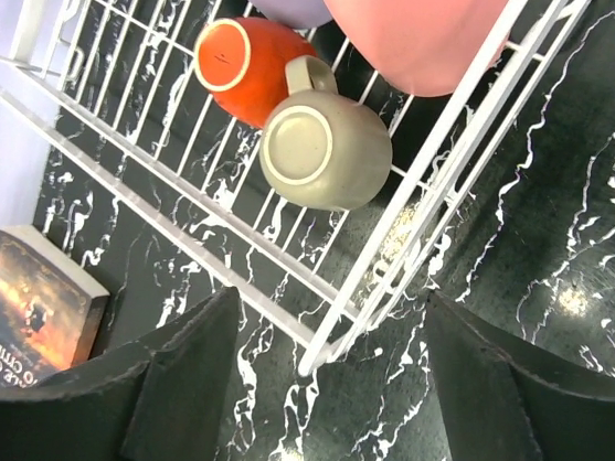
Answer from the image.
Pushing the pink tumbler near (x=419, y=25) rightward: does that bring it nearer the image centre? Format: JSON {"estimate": "no"}
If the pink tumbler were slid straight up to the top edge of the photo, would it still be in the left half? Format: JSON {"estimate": "no"}
